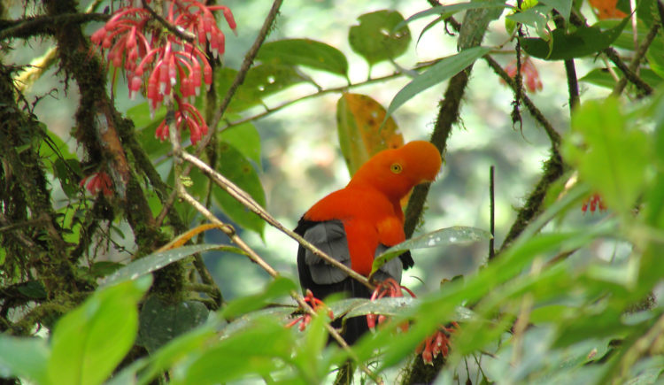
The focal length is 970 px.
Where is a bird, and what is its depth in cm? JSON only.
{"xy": [363, 226], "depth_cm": 104.3}
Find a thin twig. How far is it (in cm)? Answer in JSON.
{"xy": [319, 95], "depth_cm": 102.6}
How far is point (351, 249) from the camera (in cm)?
102.1
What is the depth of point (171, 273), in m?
0.76
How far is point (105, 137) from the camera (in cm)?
82.3
